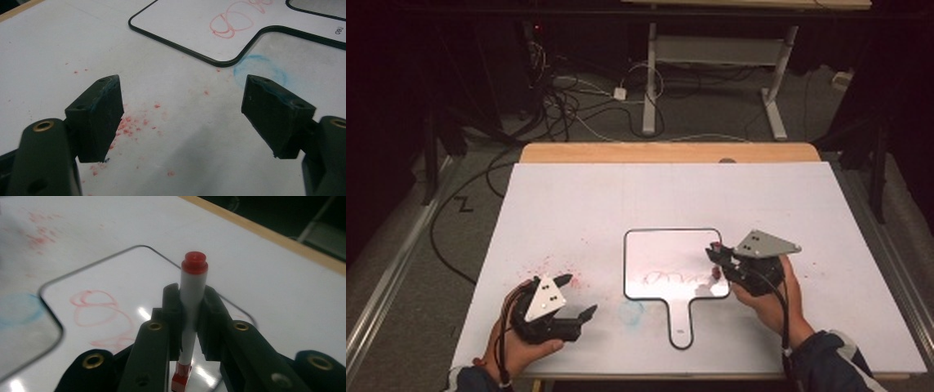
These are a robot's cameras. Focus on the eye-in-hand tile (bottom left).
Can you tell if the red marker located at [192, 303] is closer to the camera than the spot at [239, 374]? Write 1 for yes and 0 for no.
0
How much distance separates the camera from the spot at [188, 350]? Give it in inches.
The spot at [188, 350] sits about 3.9 in away.
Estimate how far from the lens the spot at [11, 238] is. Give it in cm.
The camera is 25.8 cm from the spot at [11, 238].
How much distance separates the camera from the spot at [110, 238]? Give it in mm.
286 mm from the camera.
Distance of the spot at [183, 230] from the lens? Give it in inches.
13.1 in.
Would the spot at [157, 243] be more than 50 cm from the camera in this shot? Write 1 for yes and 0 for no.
0
